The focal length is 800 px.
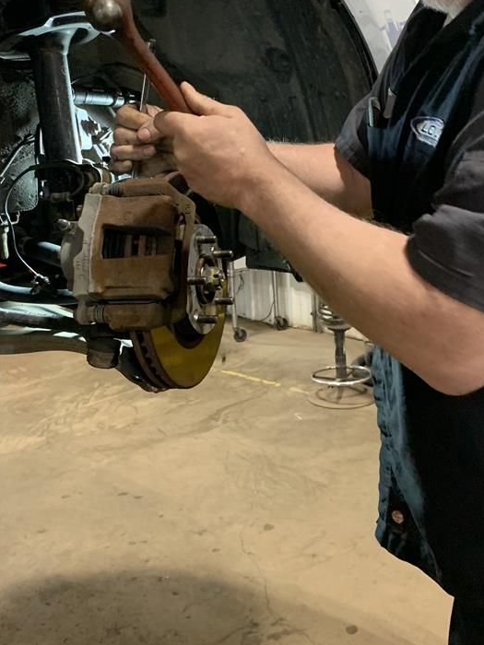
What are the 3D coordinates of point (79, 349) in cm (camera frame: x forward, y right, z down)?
(100, -20, 3)

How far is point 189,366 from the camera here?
1043mm

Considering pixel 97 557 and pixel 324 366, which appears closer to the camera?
pixel 97 557

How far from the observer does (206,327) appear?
1.01m

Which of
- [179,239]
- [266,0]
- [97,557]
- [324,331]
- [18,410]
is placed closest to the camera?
[179,239]

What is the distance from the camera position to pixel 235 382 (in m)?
2.77

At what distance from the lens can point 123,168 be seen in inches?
39.3

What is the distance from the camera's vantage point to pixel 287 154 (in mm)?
1053

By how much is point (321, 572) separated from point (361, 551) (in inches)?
4.6

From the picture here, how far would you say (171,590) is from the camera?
1562mm

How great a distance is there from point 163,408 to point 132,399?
0.15 metres

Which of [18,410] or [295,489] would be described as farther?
[18,410]

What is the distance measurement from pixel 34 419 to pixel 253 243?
4.06ft

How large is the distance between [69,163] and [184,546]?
91 centimetres

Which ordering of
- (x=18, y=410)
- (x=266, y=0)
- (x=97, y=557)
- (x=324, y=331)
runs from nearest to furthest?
(x=266, y=0), (x=97, y=557), (x=18, y=410), (x=324, y=331)

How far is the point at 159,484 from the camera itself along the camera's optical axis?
200 centimetres

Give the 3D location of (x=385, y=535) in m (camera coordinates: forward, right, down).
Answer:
(0.95, 0.17, 0.24)

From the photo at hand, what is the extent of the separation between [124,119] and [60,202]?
0.89 feet

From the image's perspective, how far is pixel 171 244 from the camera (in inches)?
35.5

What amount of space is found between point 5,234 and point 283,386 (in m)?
1.44

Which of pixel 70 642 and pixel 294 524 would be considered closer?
pixel 70 642

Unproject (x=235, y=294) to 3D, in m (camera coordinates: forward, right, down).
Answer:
(3.53, -0.03, -0.13)

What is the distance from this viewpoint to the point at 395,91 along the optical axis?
84 centimetres
